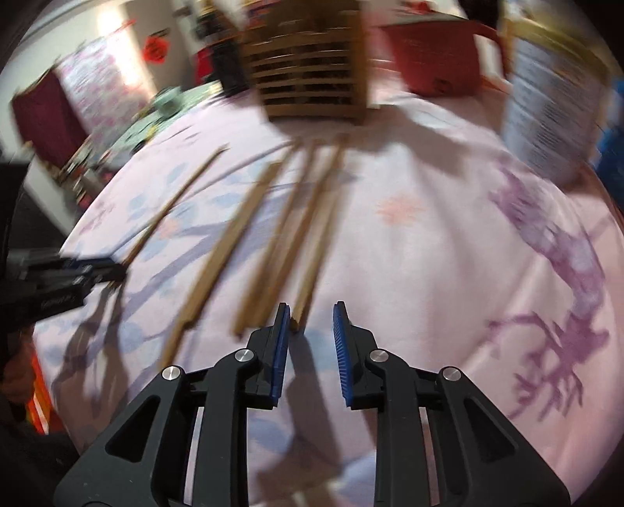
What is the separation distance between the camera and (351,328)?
97 millimetres

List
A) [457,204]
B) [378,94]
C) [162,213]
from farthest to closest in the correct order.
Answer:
[378,94] > [162,213] > [457,204]

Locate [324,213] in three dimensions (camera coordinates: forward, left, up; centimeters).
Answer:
(17.7, -0.9, 2.7)

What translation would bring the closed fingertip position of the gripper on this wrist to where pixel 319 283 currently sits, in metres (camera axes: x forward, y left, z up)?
(0.015, -0.003, 0.016)

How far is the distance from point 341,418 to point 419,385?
0.053m

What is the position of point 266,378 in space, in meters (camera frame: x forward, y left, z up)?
(0.072, 0.016, -0.044)

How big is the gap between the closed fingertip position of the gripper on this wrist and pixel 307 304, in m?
0.010

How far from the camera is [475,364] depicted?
0.317 feet

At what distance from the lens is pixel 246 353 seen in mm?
78

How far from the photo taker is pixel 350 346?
0.279 ft

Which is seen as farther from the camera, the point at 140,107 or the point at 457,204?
the point at 140,107

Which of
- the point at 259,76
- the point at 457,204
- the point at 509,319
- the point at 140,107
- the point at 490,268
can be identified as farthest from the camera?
the point at 140,107

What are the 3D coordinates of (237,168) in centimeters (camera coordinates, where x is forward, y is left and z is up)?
(23.7, 8.1, 8.6)

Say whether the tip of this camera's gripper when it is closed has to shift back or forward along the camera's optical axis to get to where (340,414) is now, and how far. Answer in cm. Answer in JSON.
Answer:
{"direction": "back", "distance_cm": 3.1}

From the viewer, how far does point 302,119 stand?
11.12 inches

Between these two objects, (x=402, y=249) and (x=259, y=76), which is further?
(x=259, y=76)

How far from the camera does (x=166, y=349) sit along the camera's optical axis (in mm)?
130

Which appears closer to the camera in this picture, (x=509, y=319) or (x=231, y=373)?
(x=231, y=373)

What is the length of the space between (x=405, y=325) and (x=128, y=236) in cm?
27.6

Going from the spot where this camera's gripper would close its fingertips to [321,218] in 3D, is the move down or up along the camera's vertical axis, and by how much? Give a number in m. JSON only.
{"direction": "up", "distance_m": 0.059}

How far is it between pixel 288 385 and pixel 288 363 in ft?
0.040

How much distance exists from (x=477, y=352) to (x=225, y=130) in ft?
1.258

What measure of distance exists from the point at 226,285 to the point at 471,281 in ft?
0.524

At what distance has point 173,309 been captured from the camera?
0.148m

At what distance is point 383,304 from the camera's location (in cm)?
12.9

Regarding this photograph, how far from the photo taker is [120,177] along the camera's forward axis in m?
0.305

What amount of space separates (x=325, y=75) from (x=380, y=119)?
0.086 metres
